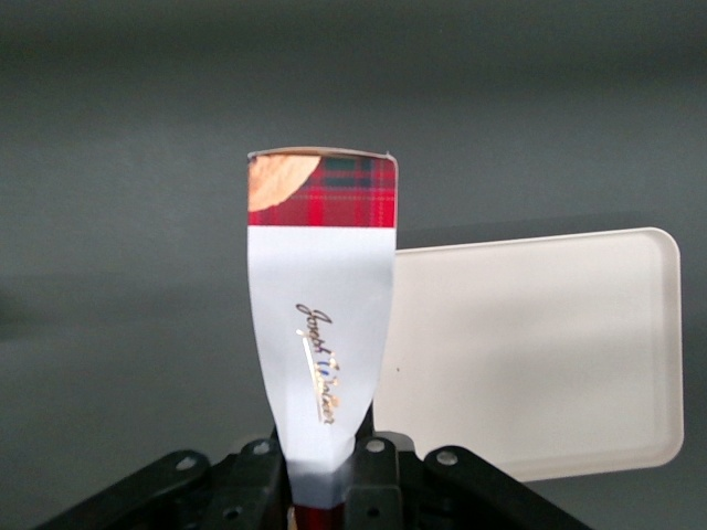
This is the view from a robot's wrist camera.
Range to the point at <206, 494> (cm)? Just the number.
11
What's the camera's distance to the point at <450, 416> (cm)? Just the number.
46
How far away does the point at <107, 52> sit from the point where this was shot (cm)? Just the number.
43
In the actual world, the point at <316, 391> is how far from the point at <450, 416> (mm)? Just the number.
387
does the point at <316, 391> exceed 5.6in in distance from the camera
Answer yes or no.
no
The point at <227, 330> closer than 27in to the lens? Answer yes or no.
yes
